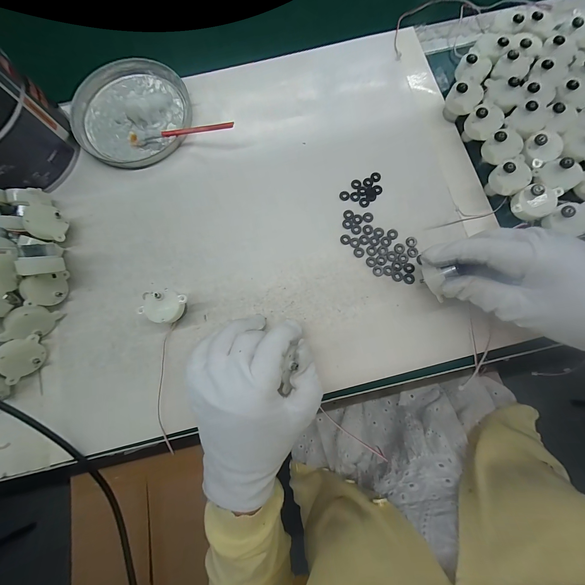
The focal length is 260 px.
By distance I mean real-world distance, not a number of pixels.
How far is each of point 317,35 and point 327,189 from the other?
83.4 centimetres

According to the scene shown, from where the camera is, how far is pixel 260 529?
214 millimetres

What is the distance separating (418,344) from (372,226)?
125 mm

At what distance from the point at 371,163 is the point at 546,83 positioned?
188 mm

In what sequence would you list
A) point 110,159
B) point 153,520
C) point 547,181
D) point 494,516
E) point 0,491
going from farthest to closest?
point 0,491
point 153,520
point 110,159
point 547,181
point 494,516

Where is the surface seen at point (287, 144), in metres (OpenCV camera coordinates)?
(-0.005, -0.166, 0.286)

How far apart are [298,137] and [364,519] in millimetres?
377

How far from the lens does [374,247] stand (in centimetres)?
26.1

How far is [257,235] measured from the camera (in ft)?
0.87

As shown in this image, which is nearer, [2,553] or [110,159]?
[110,159]

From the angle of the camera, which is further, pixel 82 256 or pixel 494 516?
pixel 82 256

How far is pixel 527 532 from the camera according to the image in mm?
172

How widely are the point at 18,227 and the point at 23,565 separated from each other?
1557 millimetres

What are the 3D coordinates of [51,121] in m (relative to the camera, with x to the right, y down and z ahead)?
(-0.241, -0.171, 0.256)

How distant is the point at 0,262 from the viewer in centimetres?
21.2

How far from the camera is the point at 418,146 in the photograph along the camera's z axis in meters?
0.28

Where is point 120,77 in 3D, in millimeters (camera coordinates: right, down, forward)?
(-200, -249, 297)

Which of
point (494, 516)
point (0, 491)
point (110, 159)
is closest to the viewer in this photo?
point (494, 516)

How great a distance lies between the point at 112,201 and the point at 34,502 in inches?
56.00

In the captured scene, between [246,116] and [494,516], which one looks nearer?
[494,516]

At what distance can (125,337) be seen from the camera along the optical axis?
250mm

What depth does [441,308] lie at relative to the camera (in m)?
0.24

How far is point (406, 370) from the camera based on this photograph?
243 millimetres
